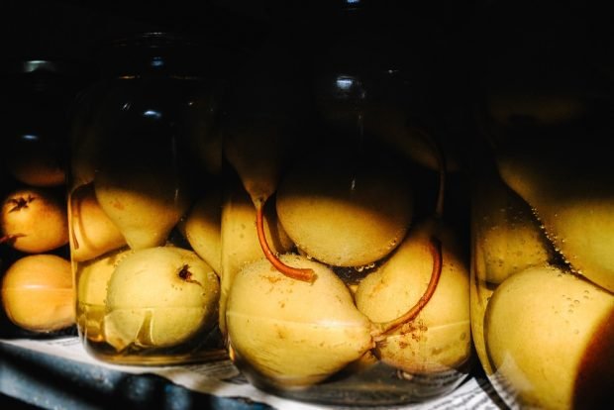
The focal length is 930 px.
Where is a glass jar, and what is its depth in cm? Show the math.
Position in the image: (343, 222)
Edges: (337, 11), (360, 403)
Apparent span = sqrt((360 - 337)^2 + (403 - 11)^2) = 393 px
Actual span: about 17.4 cm
Depth = focal length * actual span / apparent span = 930 * 17.4 / 393 = 41.2 cm
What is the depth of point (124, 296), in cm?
49.1
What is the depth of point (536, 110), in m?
0.365
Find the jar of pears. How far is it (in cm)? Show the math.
Position in the image: (146, 205)
Edges: (146, 362), (149, 33)
Apparent span = sqrt((149 - 146)^2 + (362 - 33)^2) = 329 px
Actual span: about 18.8 cm
Depth = focal length * actual span / apparent span = 930 * 18.8 / 329 = 53.1 cm
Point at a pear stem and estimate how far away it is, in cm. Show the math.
Position in the image: (423, 298)
Edges: (379, 341), (441, 243)
Apparent span = sqrt((441 - 379)^2 + (341 - 243)^2) = 116 px
Actual span: about 5.0 cm
Depth = focal length * actual span / apparent span = 930 * 5.0 / 116 = 40.1 cm
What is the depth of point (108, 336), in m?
0.509
